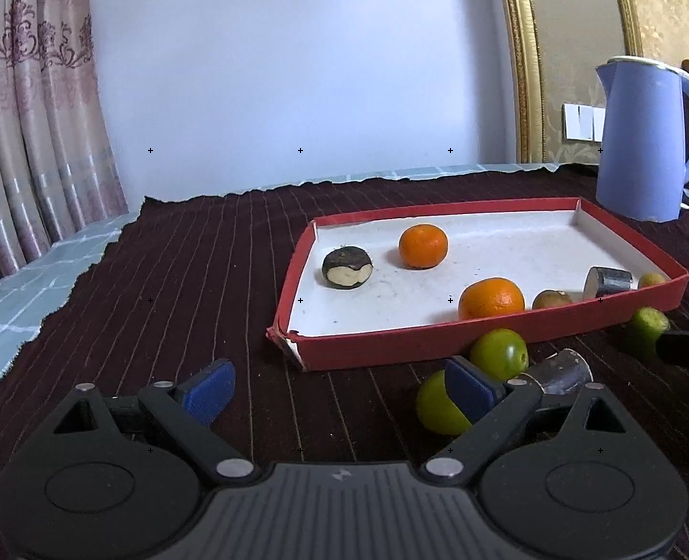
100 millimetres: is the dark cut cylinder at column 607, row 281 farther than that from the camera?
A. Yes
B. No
A
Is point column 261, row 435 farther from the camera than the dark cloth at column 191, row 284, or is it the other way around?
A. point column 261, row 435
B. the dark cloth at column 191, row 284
B
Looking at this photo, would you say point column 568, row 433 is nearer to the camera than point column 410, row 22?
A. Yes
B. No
A
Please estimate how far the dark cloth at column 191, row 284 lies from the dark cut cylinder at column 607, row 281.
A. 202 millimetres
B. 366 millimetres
B
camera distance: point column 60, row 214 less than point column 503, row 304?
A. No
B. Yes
A
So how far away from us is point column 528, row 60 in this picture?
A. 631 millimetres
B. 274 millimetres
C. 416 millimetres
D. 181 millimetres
A
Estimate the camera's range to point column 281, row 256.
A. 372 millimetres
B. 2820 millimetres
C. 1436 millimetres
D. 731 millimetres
A
